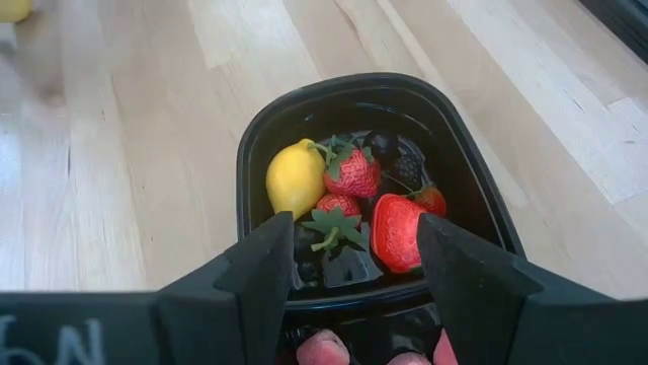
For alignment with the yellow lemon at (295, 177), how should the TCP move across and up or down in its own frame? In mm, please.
30 millimetres left and 20 millimetres down
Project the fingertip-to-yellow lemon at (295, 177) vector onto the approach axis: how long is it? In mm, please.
115 millimetres
